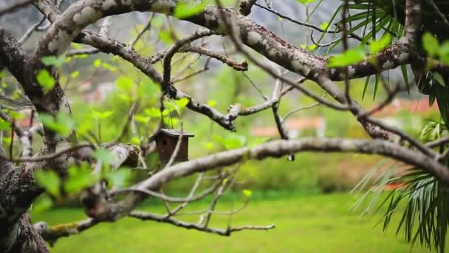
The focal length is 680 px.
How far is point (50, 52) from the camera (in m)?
2.097
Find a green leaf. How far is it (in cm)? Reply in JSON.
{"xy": [347, 58], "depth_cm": 167.3}
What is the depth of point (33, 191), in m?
2.389
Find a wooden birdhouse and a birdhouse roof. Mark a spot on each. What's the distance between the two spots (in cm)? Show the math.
Wooden birdhouse: pixel (170, 144), depth ≈ 265.0 cm
Birdhouse roof: pixel (171, 133), depth ≈ 261.5 cm
Offset across the image ≈ 4.4 cm
Depth offset = 265.0 − 261.5 = 3.5 cm
Distance = √(offset across the image² + depth offset²) = √(4.4² + 3.5²) = 5.6 cm
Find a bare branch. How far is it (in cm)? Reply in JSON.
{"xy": [194, 225], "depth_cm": 312.5}
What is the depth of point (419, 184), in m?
3.093
